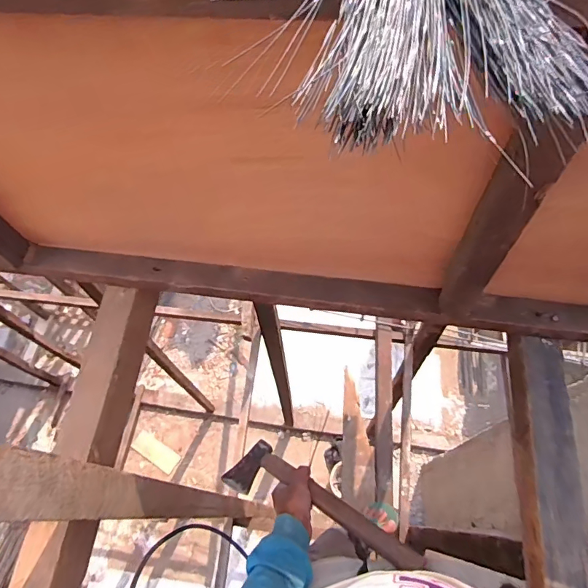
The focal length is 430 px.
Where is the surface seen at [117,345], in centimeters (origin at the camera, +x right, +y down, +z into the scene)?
(-23.8, 6.9, 58.1)

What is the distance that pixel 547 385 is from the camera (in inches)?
20.92

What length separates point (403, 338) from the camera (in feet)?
5.51

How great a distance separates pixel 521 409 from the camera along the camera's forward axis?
0.55 m

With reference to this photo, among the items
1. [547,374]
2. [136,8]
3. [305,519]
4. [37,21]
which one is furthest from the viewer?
[305,519]

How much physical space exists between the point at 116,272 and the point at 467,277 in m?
0.46

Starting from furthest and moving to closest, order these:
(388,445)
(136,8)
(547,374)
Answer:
(388,445) → (547,374) → (136,8)

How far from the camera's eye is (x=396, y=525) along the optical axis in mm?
1382

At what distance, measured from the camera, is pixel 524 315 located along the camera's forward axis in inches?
21.50

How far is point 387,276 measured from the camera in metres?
0.54

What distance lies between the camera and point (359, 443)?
1.50 meters

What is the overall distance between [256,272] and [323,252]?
10.4 centimetres

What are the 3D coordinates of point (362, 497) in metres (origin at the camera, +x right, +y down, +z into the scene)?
(0.225, 0.669, 1.427)

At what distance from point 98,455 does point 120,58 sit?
448 mm

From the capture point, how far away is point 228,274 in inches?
23.04

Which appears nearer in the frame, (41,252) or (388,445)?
(41,252)

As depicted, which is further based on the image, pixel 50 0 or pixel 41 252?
pixel 41 252

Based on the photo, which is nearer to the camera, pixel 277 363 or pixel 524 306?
pixel 524 306

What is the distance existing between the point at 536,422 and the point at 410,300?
205mm

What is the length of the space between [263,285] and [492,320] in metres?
0.29

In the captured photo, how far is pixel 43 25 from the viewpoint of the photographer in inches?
12.02

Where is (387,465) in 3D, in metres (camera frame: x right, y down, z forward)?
(0.314, 0.575, 1.451)

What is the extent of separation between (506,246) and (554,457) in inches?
10.64
